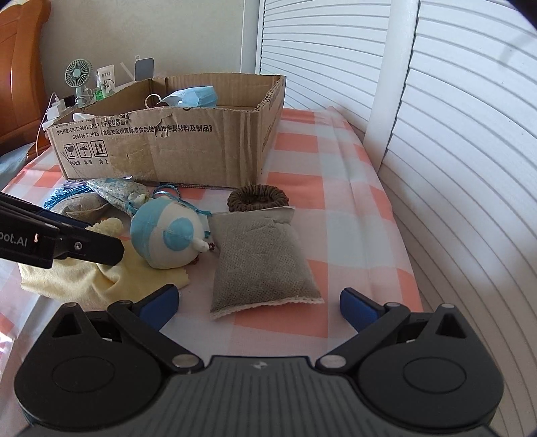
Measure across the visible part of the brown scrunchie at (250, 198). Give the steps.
True size ≈ 4.8 cm
Edge pixels: (227, 200), (284, 193)
Apparent size = √((284 - 227)² + (200 - 193)²) = 57 px
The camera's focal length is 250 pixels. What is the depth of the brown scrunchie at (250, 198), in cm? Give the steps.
Depth = focal length · true size / apparent size = 250 · 4.8 / 57 = 21.1 cm
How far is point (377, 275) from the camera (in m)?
0.16
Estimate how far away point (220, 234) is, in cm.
16.2
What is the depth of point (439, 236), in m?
0.25
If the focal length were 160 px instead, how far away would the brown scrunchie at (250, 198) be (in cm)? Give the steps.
Depth = focal length · true size / apparent size = 160 · 4.8 / 57 = 13.5 cm
